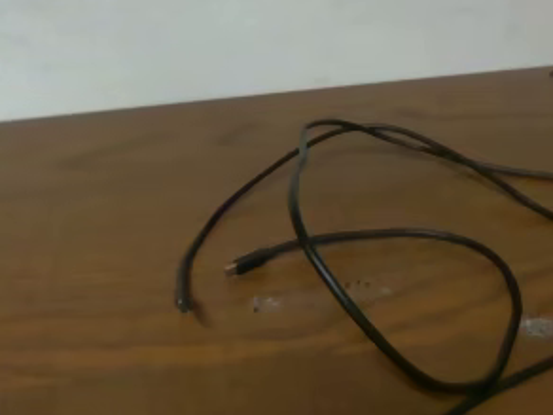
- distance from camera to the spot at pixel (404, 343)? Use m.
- about 0.328m
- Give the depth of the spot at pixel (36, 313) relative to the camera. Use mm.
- about 362mm
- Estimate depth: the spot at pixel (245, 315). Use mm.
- about 354mm
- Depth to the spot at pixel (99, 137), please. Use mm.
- about 555mm
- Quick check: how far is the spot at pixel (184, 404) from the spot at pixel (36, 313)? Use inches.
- about 4.7in
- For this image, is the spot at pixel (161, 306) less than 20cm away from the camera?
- no
